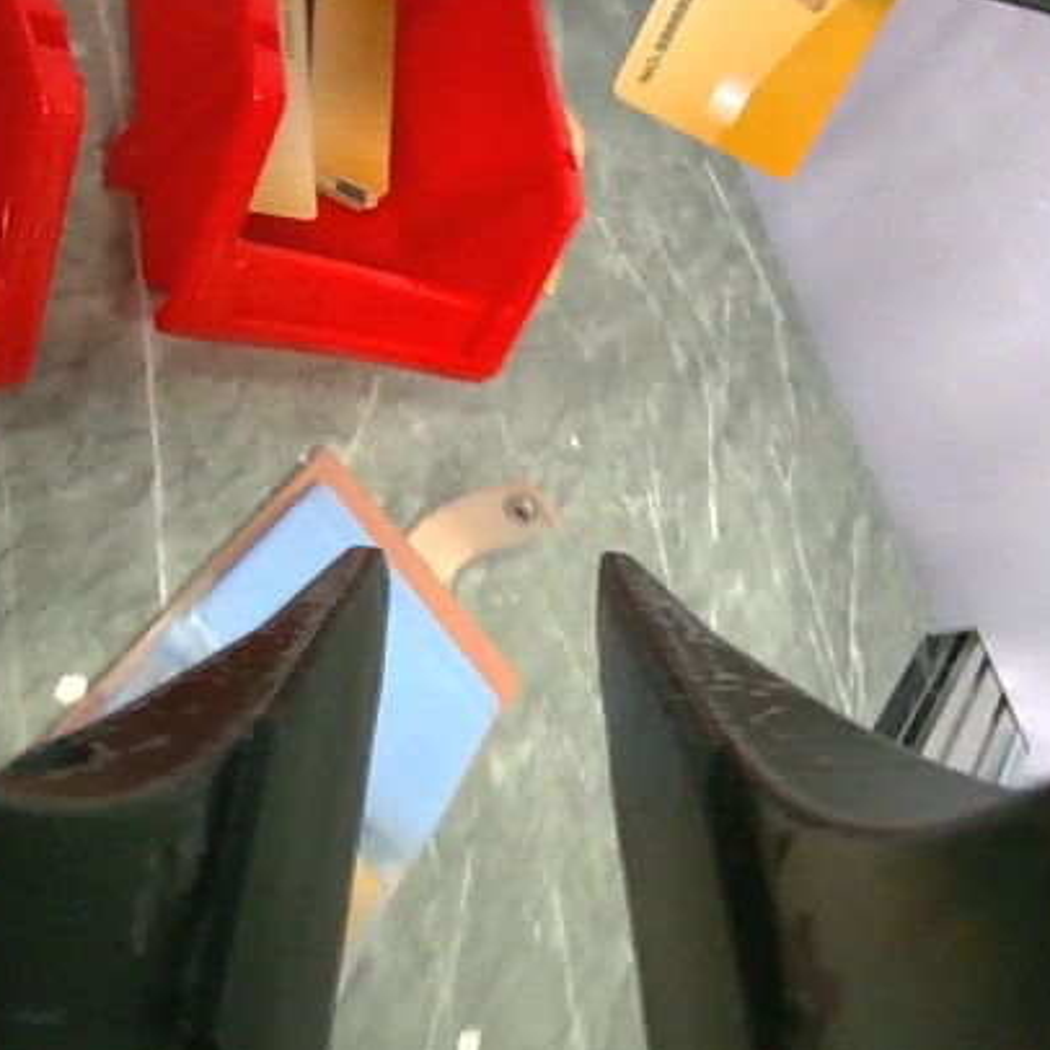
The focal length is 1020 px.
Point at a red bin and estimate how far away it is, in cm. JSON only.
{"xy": [492, 179], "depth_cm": 33.5}
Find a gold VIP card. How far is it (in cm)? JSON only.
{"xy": [756, 32], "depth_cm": 22.2}
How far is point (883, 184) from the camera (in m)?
0.589
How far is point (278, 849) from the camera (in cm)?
7.9
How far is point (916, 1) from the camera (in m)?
0.549
